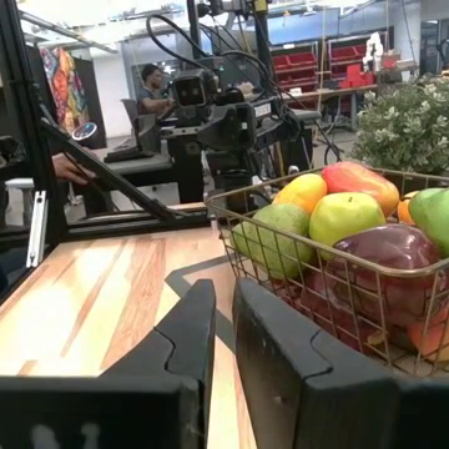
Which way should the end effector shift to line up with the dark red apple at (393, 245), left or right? I'd say right.
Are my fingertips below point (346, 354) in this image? No.
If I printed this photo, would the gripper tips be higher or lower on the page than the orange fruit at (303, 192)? In the photo, the gripper tips appear lower than the orange fruit at (303, 192).
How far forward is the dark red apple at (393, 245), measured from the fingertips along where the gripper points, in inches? About 6.9 in.
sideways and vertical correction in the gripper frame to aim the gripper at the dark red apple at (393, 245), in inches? Move the gripper 5.6 in to the right and 2.3 in down.
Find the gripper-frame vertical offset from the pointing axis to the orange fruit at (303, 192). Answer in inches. The TCP, moving up or down in the gripper frame to center on the orange fruit at (303, 192), needs to go 2.2 in down.
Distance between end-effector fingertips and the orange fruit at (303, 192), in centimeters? I estimate 32.2 cm.
